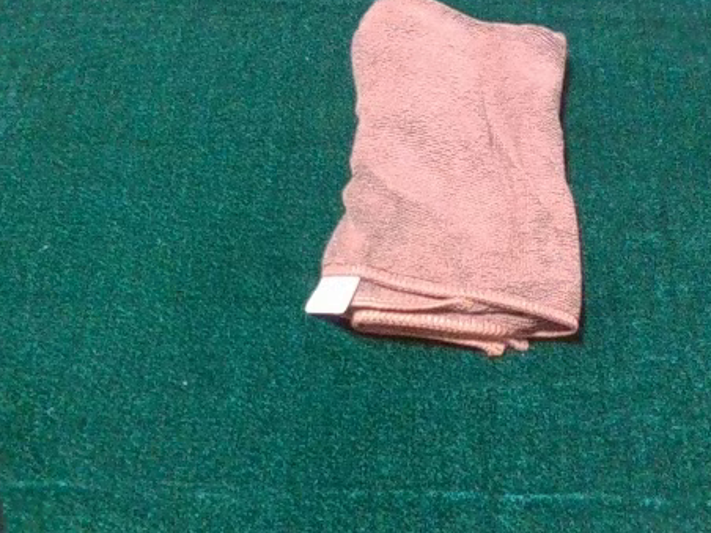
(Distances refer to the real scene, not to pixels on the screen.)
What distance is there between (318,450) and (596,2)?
299mm

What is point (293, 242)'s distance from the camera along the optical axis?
1.473 ft

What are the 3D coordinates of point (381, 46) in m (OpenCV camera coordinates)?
(0.013, -0.113, 0.490)

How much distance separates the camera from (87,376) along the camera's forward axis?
41.5 centimetres

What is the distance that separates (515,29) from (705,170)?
0.119 meters

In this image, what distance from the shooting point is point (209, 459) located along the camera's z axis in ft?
1.293

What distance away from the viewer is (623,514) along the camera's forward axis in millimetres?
379

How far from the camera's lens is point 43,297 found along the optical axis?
0.436 metres

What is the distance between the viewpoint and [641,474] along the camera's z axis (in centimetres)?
38.8

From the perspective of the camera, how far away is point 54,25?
52.8 cm

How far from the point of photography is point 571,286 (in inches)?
16.77

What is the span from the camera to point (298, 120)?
1.598 feet

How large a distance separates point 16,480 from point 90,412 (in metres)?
0.039

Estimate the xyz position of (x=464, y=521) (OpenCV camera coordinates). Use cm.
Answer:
(4.3, 10.1, 37.9)

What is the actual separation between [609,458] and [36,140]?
0.314 meters

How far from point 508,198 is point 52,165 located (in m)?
0.224

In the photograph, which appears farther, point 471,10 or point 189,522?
point 471,10

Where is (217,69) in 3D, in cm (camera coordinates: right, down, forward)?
(-7.3, -10.4, 50.8)

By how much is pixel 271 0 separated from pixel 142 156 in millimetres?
124
